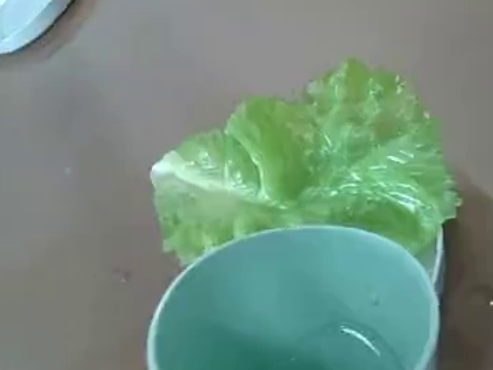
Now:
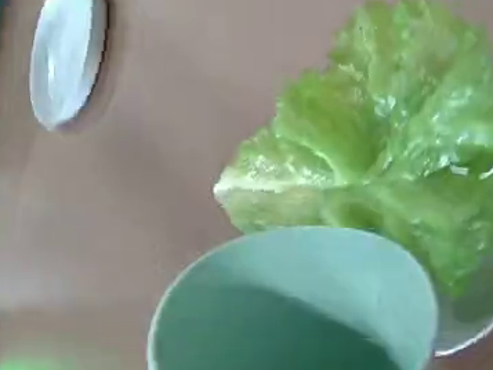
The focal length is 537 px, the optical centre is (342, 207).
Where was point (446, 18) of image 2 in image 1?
[410, 95]
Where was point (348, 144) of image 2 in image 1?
[288, 168]
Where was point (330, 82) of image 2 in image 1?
[290, 113]
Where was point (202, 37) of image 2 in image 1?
[175, 33]
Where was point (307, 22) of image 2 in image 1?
[281, 58]
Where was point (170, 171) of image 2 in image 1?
[90, 142]
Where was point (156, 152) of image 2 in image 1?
[83, 119]
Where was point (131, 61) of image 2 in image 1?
[94, 27]
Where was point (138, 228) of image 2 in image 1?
[31, 185]
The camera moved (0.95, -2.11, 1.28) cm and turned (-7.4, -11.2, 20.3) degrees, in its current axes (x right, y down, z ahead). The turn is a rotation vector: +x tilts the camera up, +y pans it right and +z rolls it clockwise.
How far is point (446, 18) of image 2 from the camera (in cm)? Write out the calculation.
In image 1: (410, 95)
Lens distortion: small
Without the rotation = (410, 95) rotated by (7.4, 11.2, -20.3) degrees = (463, -22)
Shift in y = -22 - 18 = -40 px
Pixels from centre = -22 - 207 = -229 px
Depth = (focal length * move down - pixels from centre * move ahead) / shift = (537 * (-2.11) - (-229) * 1.28) / (-40) = (-1133.07 - (-293.12)) / (-40) = -839.95 / (-40) = 21.0 cm
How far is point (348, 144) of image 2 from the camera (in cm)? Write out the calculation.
In image 1: (288, 168)
Lens distortion: small
Without the rotation = (288, 168) rotated by (7.4, 11.2, -20.3) degrees = (369, 102)
Shift in y = 102 - 144 = -42 px
Pixels from centre = 102 - 207 = -105 px
Depth = (focal length * move down - pixels from centre * move ahead) / shift = (537 * (-2.11) - (-105) * 1.28) / (-42) = (-1133.07 - (-134.4)) / (-42) = -998.67 / (-42) = 23.8 cm
